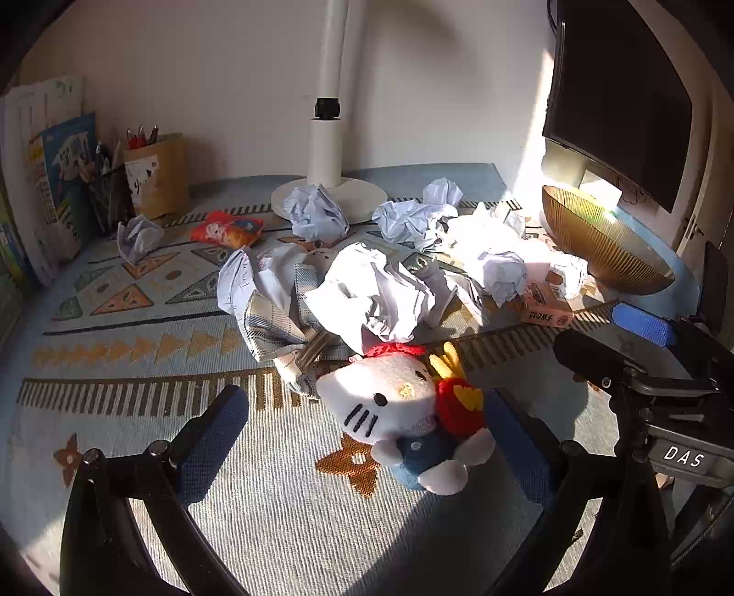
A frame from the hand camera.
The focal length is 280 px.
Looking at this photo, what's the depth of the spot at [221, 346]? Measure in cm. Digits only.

17.6

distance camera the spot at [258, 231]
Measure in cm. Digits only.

26.9

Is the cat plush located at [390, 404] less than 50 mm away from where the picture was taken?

no

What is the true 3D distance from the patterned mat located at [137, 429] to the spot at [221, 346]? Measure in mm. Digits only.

85

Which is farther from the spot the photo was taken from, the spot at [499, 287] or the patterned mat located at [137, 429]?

spot at [499, 287]

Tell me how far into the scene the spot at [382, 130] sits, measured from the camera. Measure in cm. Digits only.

39.5

